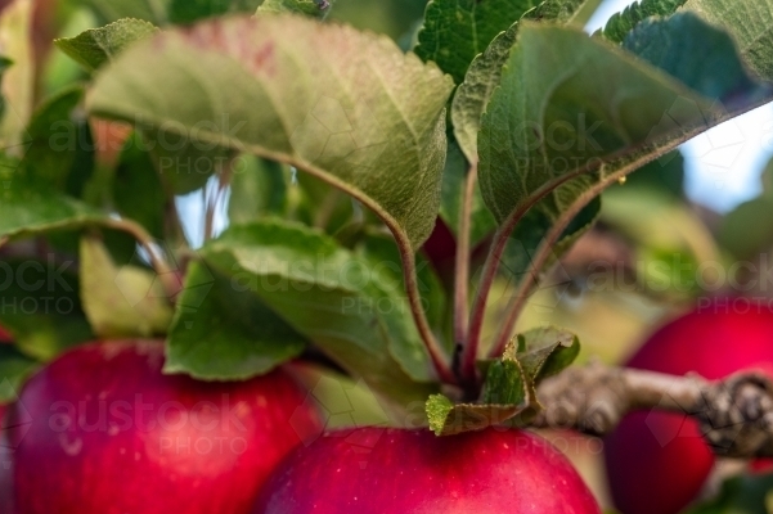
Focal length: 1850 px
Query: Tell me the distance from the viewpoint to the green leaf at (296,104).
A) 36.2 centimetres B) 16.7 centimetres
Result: A)
